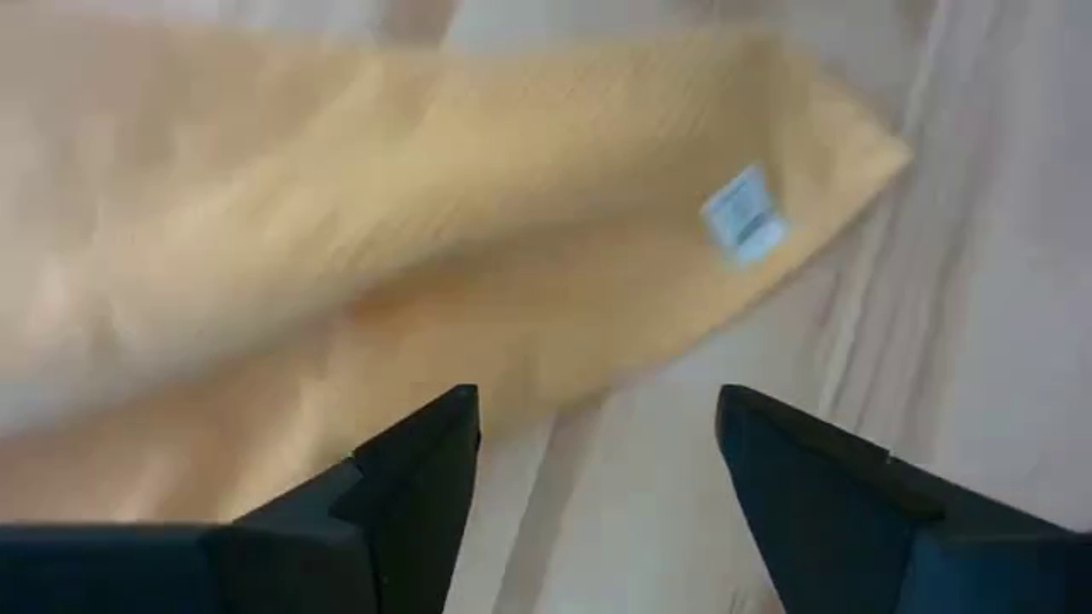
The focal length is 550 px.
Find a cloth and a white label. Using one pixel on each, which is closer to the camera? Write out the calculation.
Cloth: pixel (328, 229), depth ≈ 17.3 cm
White label: pixel (744, 222), depth ≈ 21.7 cm
Compare the depths: 17.3 < 21.7
Closer to the camera: cloth
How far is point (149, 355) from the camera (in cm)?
17.7
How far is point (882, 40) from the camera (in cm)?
22.6
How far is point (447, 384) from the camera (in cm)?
20.3
